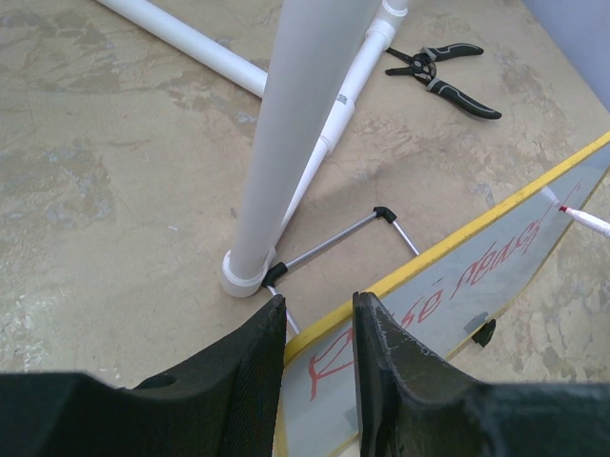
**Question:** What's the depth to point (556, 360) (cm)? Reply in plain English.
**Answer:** The range from the camera to point (556, 360) is 40.8 centimetres.

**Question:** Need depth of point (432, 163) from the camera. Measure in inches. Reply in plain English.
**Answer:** Point (432, 163) is at a depth of 18.5 inches.

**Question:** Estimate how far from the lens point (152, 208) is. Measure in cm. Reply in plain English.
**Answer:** The depth of point (152, 208) is 36.4 centimetres.

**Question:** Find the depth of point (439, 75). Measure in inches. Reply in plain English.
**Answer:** From the viewpoint of this photo, point (439, 75) is 20.9 inches away.

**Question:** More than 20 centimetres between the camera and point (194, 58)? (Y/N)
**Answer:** Y

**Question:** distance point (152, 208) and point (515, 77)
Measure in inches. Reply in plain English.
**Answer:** A straight line from point (152, 208) to point (515, 77) would be 21.0 inches long.

